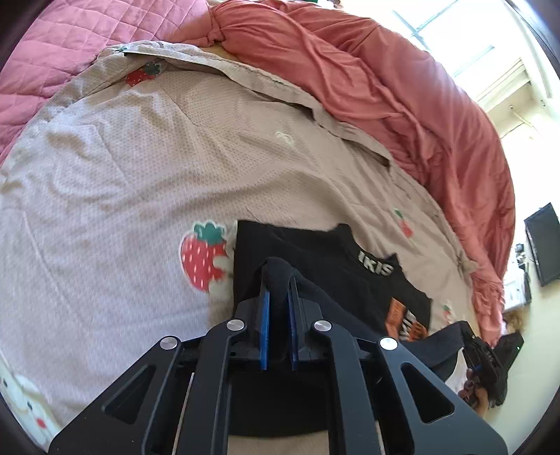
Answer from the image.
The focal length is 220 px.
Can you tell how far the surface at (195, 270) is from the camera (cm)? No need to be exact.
19 centimeters.
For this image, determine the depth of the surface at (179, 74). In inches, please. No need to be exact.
9 inches.
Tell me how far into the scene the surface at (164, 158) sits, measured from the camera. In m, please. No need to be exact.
0.20 meters.
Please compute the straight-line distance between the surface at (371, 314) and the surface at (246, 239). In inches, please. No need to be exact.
7 inches.
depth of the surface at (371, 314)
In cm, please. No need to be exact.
24 centimeters.
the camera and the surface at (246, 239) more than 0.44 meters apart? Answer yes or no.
No.
